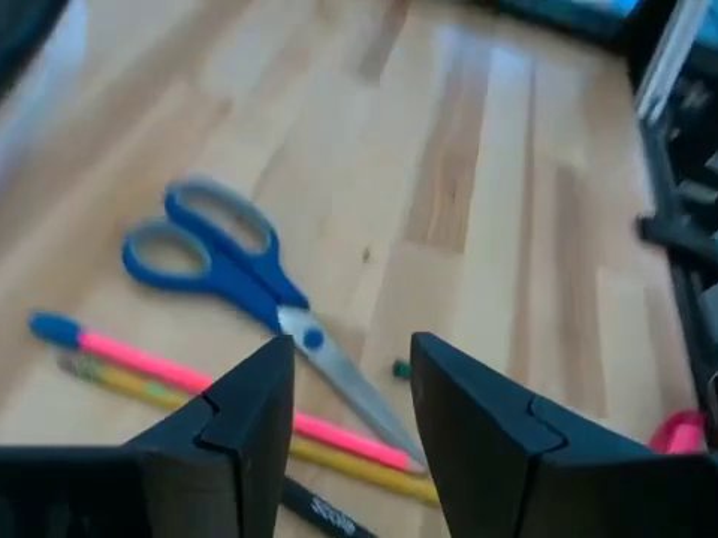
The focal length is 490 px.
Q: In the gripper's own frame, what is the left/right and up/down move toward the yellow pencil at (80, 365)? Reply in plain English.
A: For a straight-on approach to the yellow pencil at (80, 365), shift the end effector 11.0 cm left and 5.3 cm down.
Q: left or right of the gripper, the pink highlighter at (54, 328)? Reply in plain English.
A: Relative to the end effector, the pink highlighter at (54, 328) falls on the left.
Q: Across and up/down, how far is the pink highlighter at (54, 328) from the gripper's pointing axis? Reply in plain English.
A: The sideways and vertical offset from the gripper's axis to the pink highlighter at (54, 328) is 12.4 cm left and 3.9 cm down.
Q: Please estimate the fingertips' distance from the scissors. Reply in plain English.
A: Distance from the claw tips to the scissors is estimated at 14.5 cm.
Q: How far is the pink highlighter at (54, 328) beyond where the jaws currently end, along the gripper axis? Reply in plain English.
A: The approach-axis offset between the TCP and the pink highlighter at (54, 328) is 9.4 cm.
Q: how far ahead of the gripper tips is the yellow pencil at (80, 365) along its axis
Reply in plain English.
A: Moving straight along its axis, the tool tip reaches the level of the yellow pencil at (80, 365) after 8.6 cm.
